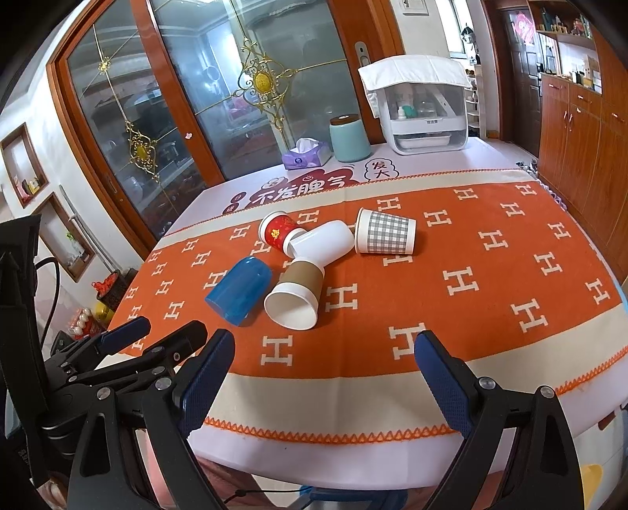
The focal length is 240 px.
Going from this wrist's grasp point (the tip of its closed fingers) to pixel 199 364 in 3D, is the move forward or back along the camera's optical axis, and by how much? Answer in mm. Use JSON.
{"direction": "back", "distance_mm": 47}

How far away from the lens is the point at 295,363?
0.292 m

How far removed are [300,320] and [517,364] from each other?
29.4cm

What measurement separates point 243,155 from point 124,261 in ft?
4.132

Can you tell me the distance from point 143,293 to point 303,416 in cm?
54.7

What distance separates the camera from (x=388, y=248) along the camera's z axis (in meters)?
0.349

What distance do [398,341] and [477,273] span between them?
6.35 inches

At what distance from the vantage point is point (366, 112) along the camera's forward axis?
27.31 inches

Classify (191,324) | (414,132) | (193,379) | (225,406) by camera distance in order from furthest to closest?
(414,132) > (225,406) > (191,324) > (193,379)

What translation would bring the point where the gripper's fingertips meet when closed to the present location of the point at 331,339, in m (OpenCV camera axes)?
(0.008, 0.054, 0.175)

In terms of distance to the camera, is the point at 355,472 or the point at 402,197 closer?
the point at 355,472

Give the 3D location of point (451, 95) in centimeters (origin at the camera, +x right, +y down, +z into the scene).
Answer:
(35.6, -49.0, 47.3)

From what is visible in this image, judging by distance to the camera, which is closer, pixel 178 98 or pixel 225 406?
pixel 225 406

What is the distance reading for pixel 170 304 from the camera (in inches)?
17.66

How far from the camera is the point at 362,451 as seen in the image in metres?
0.197

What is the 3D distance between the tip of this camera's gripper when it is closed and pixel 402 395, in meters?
0.166

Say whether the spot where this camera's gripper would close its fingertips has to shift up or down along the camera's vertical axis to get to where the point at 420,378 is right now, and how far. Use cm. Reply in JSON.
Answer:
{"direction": "down", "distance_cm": 8.5}

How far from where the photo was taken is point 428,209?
43.2 cm

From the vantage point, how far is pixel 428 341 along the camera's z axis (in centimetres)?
10.1

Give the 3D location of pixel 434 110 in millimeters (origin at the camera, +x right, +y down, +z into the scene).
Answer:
(310, -451, 523)

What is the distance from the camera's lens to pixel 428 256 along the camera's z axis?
35.5 centimetres

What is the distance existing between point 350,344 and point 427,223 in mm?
260

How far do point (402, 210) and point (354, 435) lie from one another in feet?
1.299

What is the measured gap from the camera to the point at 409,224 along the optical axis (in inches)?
13.16

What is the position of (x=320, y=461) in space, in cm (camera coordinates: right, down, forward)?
(-0.4, 20.7, 19.9)

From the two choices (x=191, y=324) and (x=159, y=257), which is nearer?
(x=191, y=324)

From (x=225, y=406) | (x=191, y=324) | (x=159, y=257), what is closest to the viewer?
(x=191, y=324)
